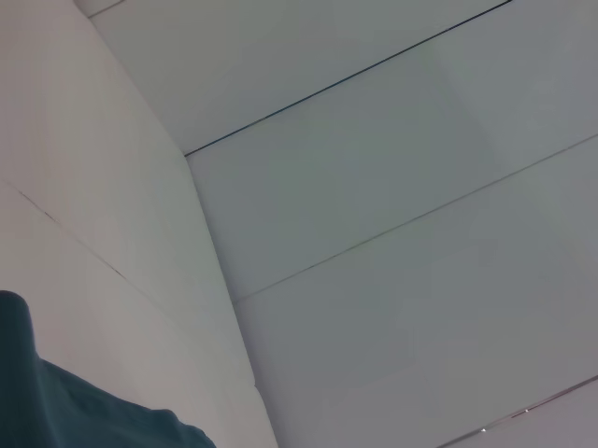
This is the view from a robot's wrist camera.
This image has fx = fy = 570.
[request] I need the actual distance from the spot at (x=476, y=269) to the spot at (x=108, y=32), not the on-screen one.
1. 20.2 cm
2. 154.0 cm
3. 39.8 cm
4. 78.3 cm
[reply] 4
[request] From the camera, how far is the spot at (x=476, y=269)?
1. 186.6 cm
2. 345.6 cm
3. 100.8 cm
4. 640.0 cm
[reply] 3
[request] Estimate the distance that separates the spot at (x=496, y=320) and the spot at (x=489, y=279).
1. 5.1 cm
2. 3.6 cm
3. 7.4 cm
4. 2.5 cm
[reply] 3
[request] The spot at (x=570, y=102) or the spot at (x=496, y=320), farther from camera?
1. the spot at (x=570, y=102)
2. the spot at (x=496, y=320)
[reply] 1
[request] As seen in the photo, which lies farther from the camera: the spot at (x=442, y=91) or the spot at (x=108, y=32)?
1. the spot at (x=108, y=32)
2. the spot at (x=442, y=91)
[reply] 2
